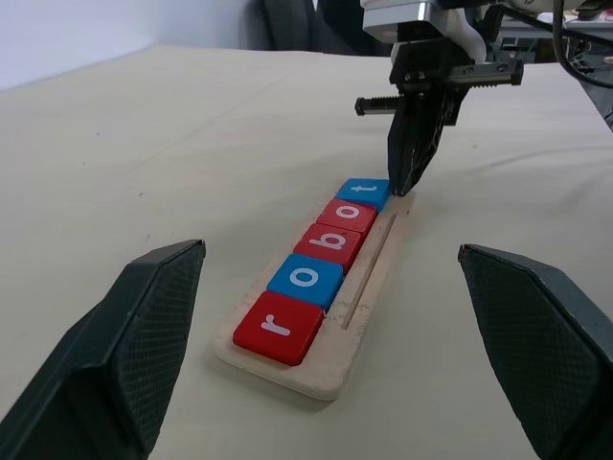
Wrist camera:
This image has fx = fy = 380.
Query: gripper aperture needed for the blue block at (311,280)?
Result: 0.03 m
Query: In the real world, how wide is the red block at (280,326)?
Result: 0.03 m
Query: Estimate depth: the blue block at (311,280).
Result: 0.19 m
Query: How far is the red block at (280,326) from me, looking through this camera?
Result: 0.17 m
